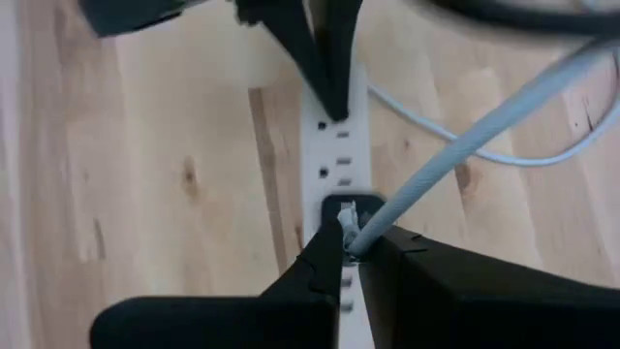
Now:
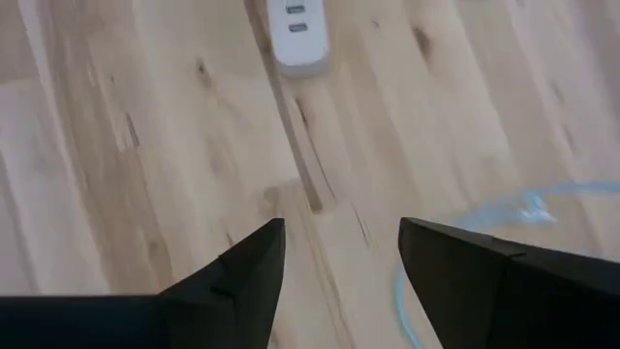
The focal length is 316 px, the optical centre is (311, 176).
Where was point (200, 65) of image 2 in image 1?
[188, 172]
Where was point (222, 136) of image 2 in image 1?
[202, 262]
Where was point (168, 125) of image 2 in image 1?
[141, 241]
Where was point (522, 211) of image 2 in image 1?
out of view
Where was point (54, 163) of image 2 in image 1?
[4, 270]
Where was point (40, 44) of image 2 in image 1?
[13, 126]
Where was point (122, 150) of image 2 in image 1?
[84, 265]
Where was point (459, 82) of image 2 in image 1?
[502, 230]
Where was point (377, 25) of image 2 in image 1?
[407, 145]
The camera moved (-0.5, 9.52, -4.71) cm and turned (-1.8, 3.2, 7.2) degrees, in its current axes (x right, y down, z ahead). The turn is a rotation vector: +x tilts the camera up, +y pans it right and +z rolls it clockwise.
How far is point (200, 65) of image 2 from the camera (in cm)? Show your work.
Match in image 1: (188, 172)
Lens distortion: small
Corrected for the turn = (188, 172) rotated by (1.8, -3.2, -7.2) degrees = (167, 179)
Shift in y = 179 - 65 = 114 px
Pixels from centre = 179 - 176 = 3 px
Depth = (focal length × move down - pixels from centre × move ahead) / shift = (316 × 9.52 - 3 × (-4.71)) / 114 = (3008.32 - (-14.13)) / 114 = 3022.45 / 114 = 26.5 cm
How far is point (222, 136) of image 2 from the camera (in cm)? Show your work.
Match in image 1: (202, 262)
Lens distortion: small
Corrected for the turn = (202, 262) rotated by (1.8, -3.2, -7.2) degrees = (194, 267)
Shift in y = 267 - 136 = 131 px
Pixels from centre = 267 - 176 = 91 px
Depth = (focal length × move down - pixels from centre × move ahead) / shift = (316 × 9.52 - 91 × (-4.71)) / 131 = (3008.32 - (-428.61)) / 131 = 3436.93 / 131 = 26.2 cm
